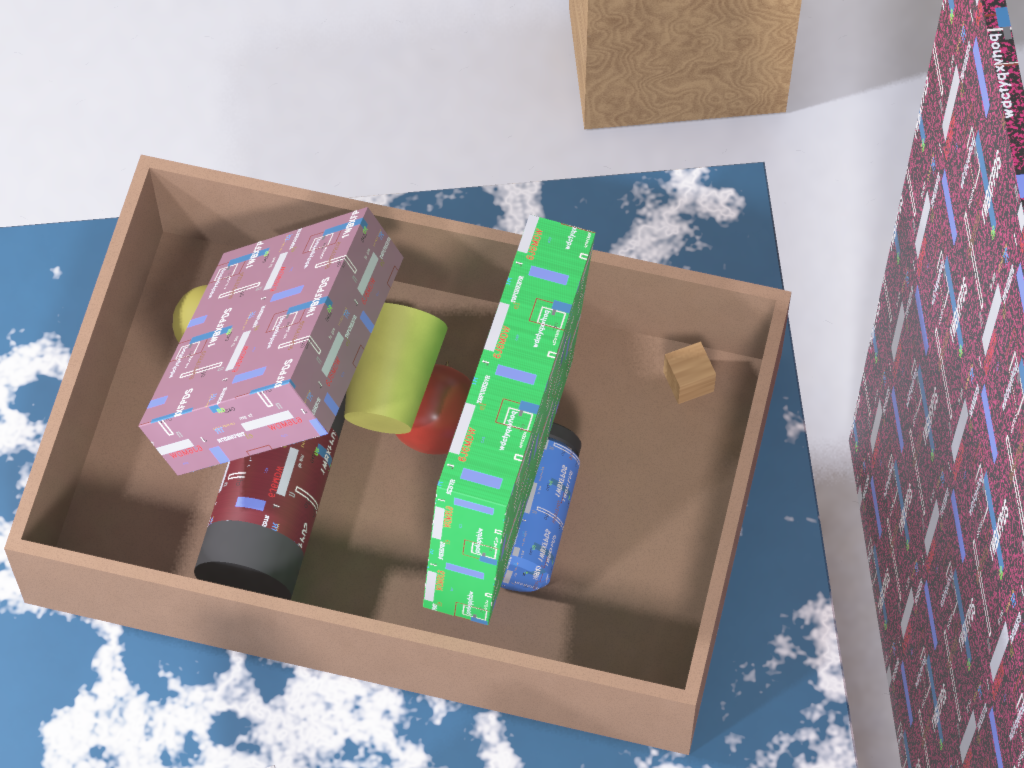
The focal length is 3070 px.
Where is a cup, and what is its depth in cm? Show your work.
Position in the image: (394, 369)
Opposite edges: (371, 429), (415, 309)
Apparent size = √((415 − 371)² + (429 − 309)²) = 128 px
Physical size ≈ 11.3 cm
Depth = focal length × physical size / apparent size = 3070 × 11.3 / 128 = 271.0 cm
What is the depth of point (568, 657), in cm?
268.2
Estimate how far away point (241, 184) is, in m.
2.763
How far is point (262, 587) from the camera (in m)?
2.662
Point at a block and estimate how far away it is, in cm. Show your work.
Position in the image: (689, 372)
Opposite edges: (681, 349), (698, 396)
Apparent size = √((698 − 681)² + (396 − 349)²) = 50 px
Physical size ≈ 4.6 cm
Depth = focal length × physical size / apparent size = 3070 × 4.6 / 50 = 282.4 cm
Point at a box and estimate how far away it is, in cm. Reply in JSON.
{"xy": [273, 343], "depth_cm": 256.9}
